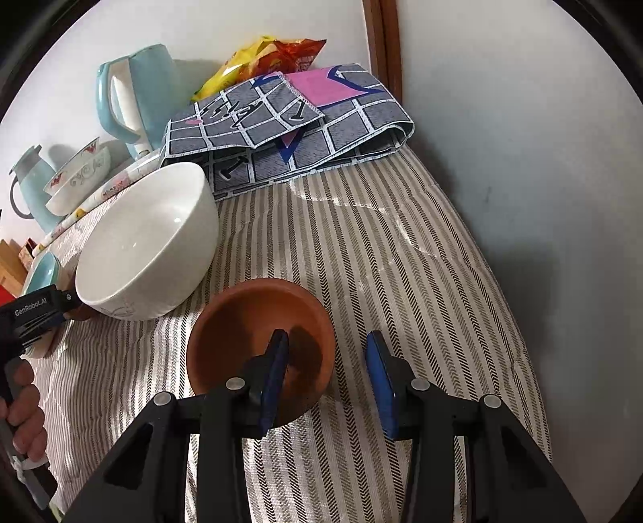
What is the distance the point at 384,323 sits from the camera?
0.132 m

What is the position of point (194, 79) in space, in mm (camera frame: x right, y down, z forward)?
(-234, -344, 289)

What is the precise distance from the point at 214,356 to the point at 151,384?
6.9 centimetres

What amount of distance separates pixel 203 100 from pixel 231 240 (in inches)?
8.99

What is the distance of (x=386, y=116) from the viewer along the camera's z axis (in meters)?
0.180

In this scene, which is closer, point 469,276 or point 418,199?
point 469,276

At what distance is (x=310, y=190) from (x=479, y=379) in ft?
0.604

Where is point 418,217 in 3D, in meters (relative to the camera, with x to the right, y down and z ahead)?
(0.068, -0.042, 0.170)

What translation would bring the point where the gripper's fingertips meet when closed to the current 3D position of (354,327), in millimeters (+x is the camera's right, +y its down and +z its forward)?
(14, -8, 3)

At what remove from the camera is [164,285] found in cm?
11.1

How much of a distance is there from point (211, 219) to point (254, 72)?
242 mm

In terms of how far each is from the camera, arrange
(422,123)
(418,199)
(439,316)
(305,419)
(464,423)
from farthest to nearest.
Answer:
(422,123)
(418,199)
(439,316)
(305,419)
(464,423)

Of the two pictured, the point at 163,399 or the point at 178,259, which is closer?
the point at 163,399

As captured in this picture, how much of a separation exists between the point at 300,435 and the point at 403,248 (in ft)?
0.422

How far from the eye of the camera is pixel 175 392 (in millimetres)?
119

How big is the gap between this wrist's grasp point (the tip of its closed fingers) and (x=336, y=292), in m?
0.031

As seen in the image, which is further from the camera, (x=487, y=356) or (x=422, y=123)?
(x=422, y=123)

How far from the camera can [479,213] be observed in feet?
0.987

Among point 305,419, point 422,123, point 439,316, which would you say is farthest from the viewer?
point 422,123

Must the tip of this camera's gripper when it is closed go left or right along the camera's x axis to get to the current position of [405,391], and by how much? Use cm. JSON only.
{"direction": "right", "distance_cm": 2.6}

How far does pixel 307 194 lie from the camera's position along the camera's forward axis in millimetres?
198

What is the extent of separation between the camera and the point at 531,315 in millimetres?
222

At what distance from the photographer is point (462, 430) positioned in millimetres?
61

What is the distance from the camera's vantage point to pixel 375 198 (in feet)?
0.607

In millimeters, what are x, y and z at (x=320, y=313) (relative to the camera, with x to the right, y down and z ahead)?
(-3, 17, 108)

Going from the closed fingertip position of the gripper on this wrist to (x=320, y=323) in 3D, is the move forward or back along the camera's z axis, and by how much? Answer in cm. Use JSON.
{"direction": "back", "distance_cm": 2.3}

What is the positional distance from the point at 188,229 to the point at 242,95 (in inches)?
8.76
